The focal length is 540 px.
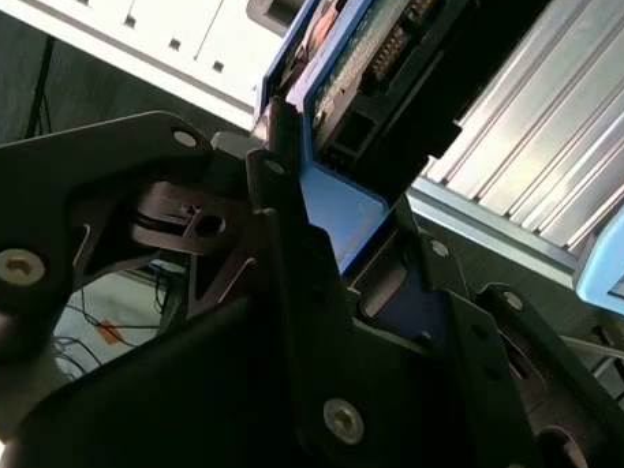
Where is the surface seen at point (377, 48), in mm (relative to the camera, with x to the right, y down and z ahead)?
(15, -43, 122)

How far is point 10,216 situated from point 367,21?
0.10 meters

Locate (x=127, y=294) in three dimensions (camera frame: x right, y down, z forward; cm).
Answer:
(-50.1, 16.2, 145.8)

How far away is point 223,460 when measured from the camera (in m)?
0.06

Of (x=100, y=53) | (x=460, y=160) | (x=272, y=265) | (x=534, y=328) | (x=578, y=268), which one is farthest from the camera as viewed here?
(x=578, y=268)

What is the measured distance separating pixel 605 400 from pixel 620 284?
0.51 metres

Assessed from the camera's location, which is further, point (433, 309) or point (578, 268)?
point (578, 268)

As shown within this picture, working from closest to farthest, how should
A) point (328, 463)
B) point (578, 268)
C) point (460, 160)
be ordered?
point (328, 463) → point (460, 160) → point (578, 268)

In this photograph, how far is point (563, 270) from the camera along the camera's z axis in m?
0.59

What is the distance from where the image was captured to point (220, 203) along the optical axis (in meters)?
0.11

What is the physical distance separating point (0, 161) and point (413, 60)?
8.5 centimetres

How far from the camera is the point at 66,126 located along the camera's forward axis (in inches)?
52.29

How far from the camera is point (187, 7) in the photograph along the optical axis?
42.2cm

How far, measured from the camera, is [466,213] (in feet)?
1.78

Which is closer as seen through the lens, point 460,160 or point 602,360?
point 460,160

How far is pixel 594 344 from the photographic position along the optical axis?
5.213 ft

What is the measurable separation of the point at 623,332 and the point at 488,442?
1.97 meters

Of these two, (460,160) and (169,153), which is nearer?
(169,153)

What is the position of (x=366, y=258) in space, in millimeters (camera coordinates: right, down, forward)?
(14, 6, 139)

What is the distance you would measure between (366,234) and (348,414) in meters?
0.07

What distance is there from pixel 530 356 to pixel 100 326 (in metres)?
1.56

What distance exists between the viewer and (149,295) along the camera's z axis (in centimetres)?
146.1

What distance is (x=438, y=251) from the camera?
12.8 centimetres
